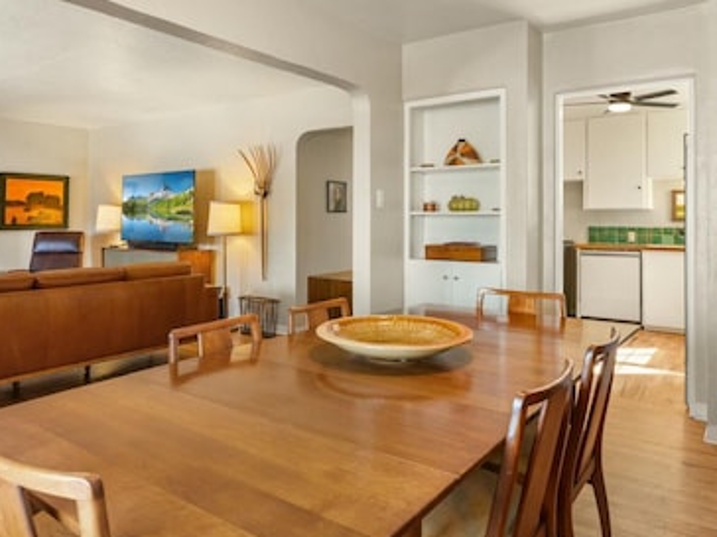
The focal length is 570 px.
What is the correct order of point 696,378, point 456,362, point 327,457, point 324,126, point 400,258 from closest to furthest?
point 327,457, point 456,362, point 696,378, point 400,258, point 324,126

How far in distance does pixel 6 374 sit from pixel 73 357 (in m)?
0.40

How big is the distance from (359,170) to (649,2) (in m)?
2.06

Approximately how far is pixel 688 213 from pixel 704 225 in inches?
7.3

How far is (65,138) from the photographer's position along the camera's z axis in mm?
7526

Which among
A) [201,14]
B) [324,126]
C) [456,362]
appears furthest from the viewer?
[324,126]

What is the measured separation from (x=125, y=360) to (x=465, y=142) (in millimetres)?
3183

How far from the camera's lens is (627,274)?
6090 millimetres

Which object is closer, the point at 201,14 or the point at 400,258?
the point at 201,14

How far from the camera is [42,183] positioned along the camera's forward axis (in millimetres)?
7290

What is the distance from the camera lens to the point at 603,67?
3.74m

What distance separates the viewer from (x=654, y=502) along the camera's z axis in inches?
100

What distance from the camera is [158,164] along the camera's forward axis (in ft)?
23.0

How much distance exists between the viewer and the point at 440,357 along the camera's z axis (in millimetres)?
1948

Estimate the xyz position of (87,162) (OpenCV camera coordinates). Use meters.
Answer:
(-3.84, -1.52, 7.81)

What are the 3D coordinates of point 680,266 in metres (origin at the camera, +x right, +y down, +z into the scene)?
(3.20, -0.05, 5.81)

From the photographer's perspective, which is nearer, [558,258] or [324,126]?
[558,258]

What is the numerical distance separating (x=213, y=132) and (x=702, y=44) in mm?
4870

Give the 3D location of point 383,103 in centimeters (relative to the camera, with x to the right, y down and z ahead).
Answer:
(17, -121, 402)

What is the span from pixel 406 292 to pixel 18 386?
9.28 feet

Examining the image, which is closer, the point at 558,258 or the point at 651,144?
the point at 558,258

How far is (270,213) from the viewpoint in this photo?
6126 millimetres

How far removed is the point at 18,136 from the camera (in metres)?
7.02
